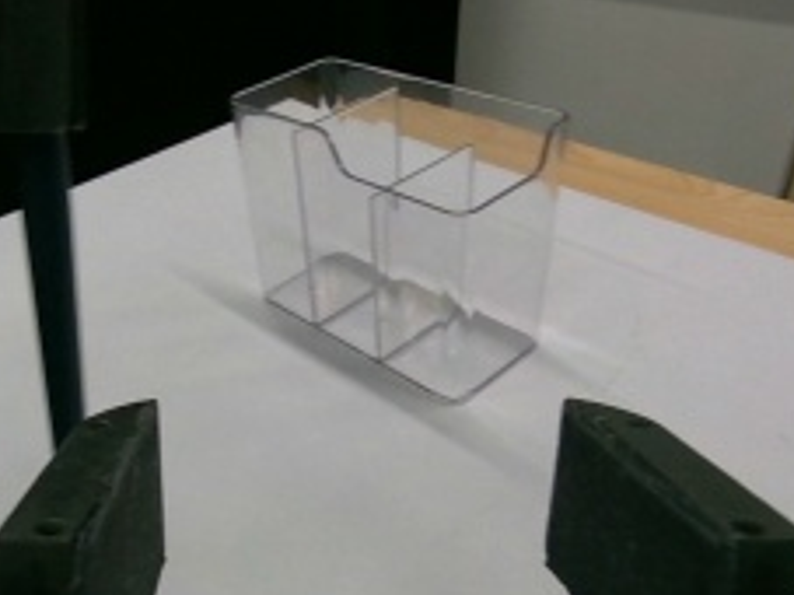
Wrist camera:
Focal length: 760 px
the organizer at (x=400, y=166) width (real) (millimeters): 134
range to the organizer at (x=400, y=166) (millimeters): 337
